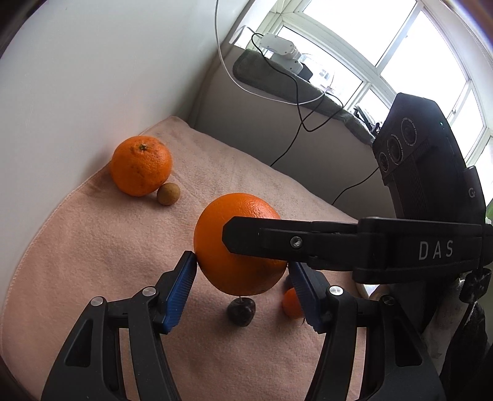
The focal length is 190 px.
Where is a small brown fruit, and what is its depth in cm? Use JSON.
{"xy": [168, 194], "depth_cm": 19.6}
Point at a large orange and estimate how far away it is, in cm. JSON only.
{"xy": [141, 163], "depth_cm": 16.4}
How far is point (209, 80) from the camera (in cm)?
39.6
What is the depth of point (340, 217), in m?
0.390
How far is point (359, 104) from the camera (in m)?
0.985
